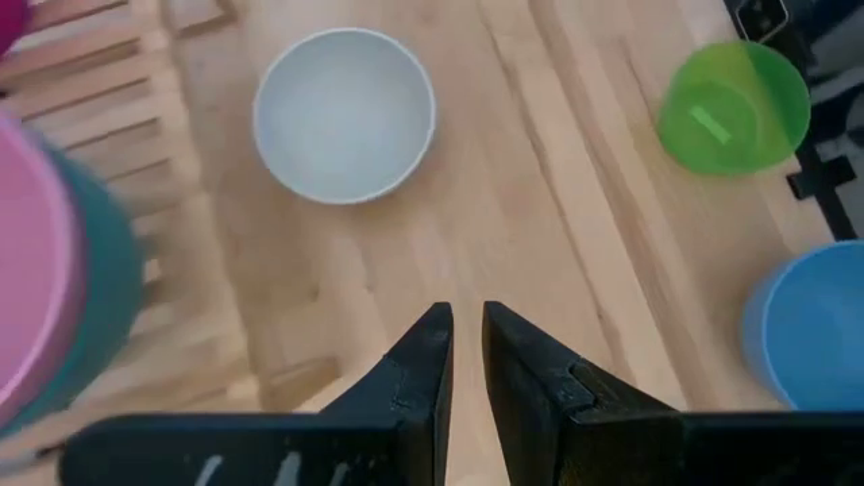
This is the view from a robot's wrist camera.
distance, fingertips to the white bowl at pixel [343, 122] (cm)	34.2
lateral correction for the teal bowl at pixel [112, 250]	left
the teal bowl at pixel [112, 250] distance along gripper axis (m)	0.081
